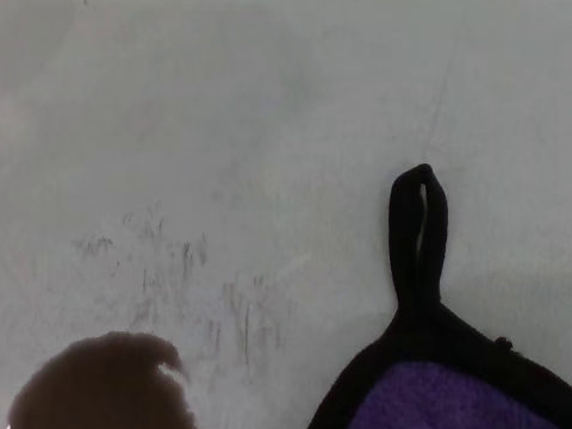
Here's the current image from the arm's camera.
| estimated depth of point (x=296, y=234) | 8.9 in |
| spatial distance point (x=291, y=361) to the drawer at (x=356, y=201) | not visible |
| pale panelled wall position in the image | not in view |
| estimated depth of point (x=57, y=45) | 9.8 in |
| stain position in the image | (x=105, y=428) |
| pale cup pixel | pale cup not visible |
